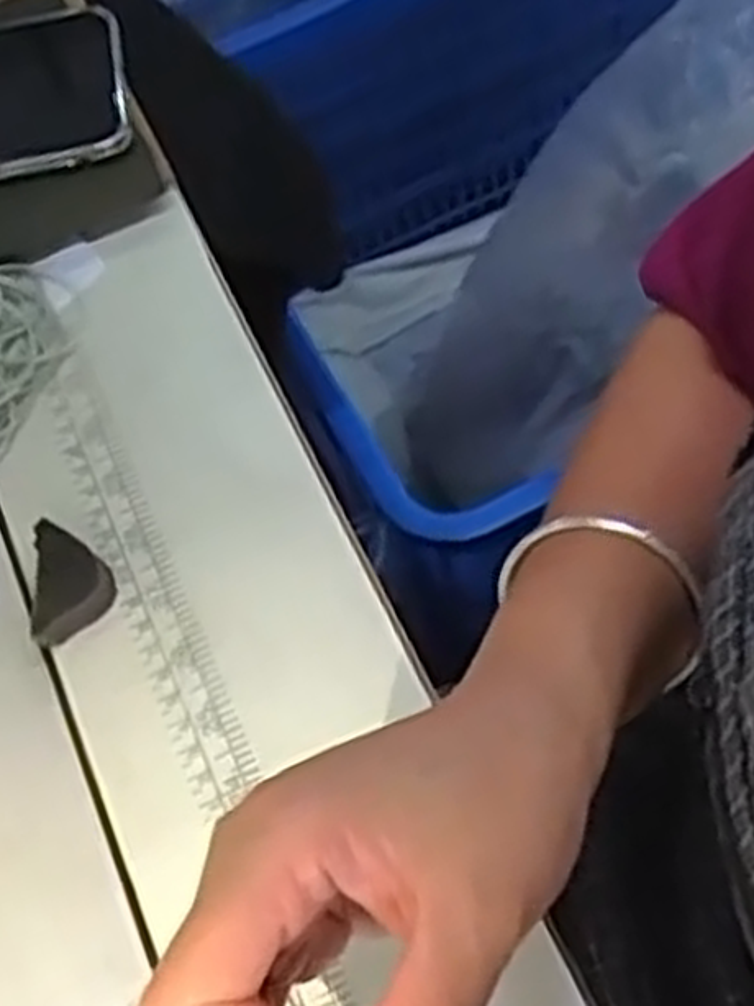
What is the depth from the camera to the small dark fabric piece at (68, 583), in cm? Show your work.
Edges: (48, 518), (42, 648)
True size across the line of sight ≈ 4.4 cm
Size in pixels = √((48 − 42)² + (648 − 518)²) = 130 px
Focal length ≈ 1240 px
Depth = focal length × true size / size in pixels = 1240 × 4.4 / 130 = 42.0 cm
